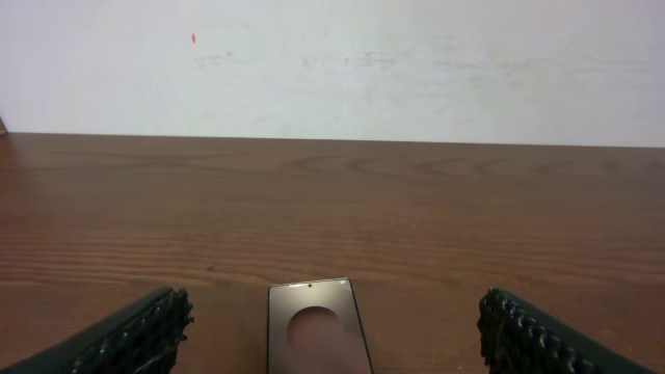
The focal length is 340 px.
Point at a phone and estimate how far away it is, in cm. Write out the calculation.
Pixel: (317, 344)
Endpoints: (268, 326), (362, 326)
Span in pixels = 362 - 268 = 94 px
Physical span ≈ 7.7 cm
Distance from the camera = focal length * physical span / span in pixels = 340 * 7.7 / 94 = 27.9 cm
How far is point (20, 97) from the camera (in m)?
0.577
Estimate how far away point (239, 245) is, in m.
0.359
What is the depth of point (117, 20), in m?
0.524
